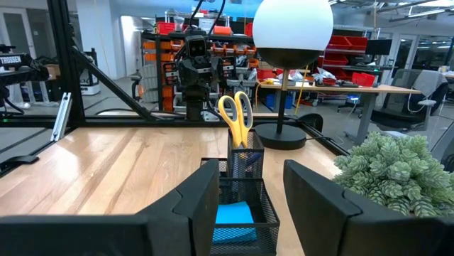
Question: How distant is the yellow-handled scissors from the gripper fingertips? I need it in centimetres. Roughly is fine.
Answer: 29

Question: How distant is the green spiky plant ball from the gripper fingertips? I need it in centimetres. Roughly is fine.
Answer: 24

